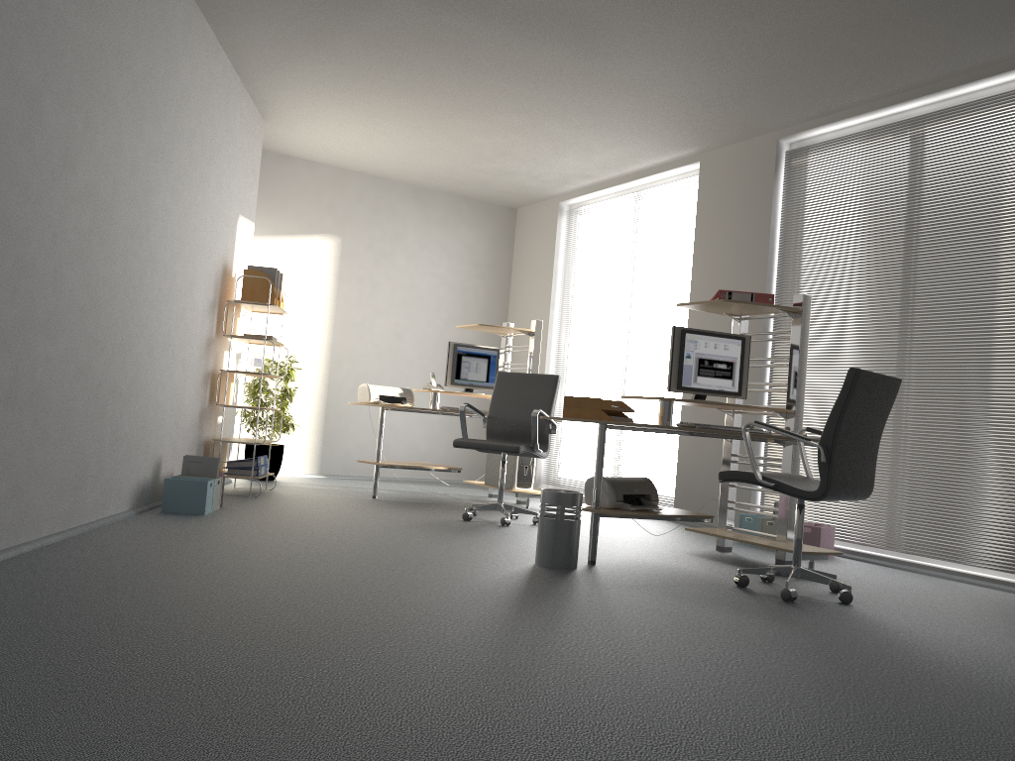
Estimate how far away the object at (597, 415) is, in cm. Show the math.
Edges: (563, 414), (632, 419)
Real size ≈ 36.9 cm
Size in pixels = √((632 - 563)² + (419 - 414)²) = 69 px
Focal length ≈ 880 px
Distance = focal length · real size / size in pixels = 880 · 36.9 / 69 = 470.6 cm
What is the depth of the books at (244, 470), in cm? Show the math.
Edges: (226, 467), (268, 471)
Real size ≈ 31.3 cm
Size in pixels = √((268 - 226)² + (471 - 467)²) = 42 px
Distance = focal length · real size / size in pixels = 880 · 31.3 / 42 = 655.8 cm
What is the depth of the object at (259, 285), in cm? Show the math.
Edges: (242, 283), (281, 287)
Real size ≈ 28.7 cm
Size in pixels = √((281 - 242)² + (287 - 283)²) = 39 px
Distance = focal length · real size / size in pixels = 880 · 28.7 / 39 = 647.6 cm
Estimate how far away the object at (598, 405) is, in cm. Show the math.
Edges: (563, 408), (632, 409)
Real size ≈ 37.1 cm
Size in pixels = √((632 - 563)² + (409 - 408)²) = 69 px
Distance = focal length · real size / size in pixels = 880 · 37.1 / 69 = 473.2 cm
